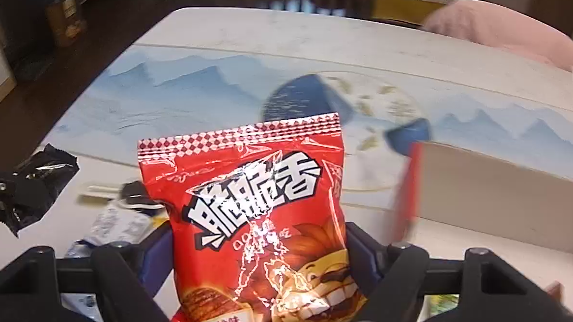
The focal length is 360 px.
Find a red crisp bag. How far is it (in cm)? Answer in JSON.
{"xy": [255, 216], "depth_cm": 12.3}
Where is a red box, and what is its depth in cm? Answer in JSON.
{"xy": [510, 196], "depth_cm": 31.1}
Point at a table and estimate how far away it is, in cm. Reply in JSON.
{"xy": [221, 43], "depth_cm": 65.2}
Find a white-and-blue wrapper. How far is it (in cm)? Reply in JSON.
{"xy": [114, 225], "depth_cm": 35.9}
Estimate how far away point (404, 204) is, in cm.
29.5
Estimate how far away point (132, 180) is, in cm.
42.6
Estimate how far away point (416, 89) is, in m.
0.550
